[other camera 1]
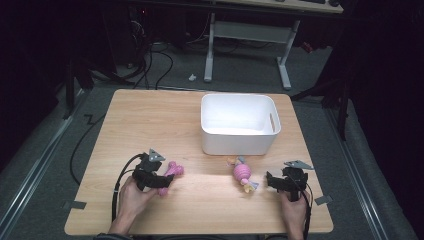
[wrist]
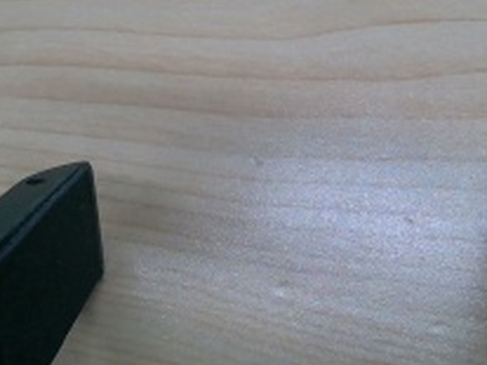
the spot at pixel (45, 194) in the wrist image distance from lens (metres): 0.077
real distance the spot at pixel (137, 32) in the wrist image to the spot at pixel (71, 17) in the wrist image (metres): 0.018
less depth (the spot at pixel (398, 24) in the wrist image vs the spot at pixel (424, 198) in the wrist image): spot at pixel (424, 198) in the wrist image
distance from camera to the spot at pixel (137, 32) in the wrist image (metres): 0.127
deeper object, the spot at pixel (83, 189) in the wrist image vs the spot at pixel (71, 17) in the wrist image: spot at pixel (71, 17) in the wrist image
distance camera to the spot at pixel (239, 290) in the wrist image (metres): 0.097
